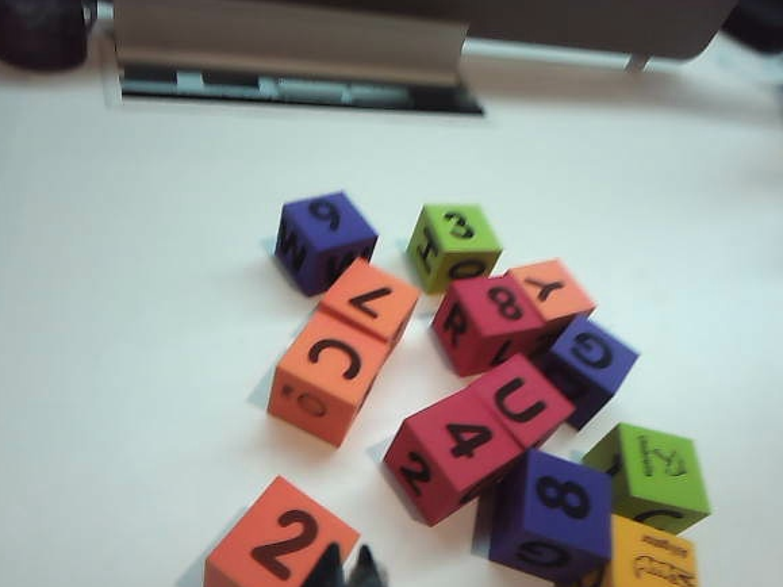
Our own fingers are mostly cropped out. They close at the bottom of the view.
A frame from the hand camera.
Would the gripper have to move left or right to meet the lime green block at (652, 464)?
Answer:
right
For the orange block at (261, 564), what's the left/right correction for the gripper? (in cm) No need to be exact.
Answer:
6 to the left
How far ahead of the fingertips, along the gripper's axis, is the orange block at (261, 564)? (in cm) No need to be exact. Number only.
Answer:
12
How far ahead, along the approach direction, is the lime green block at (652, 464) from the gripper fingers? (in cm) No need to be exact. Number only.
Answer:
22
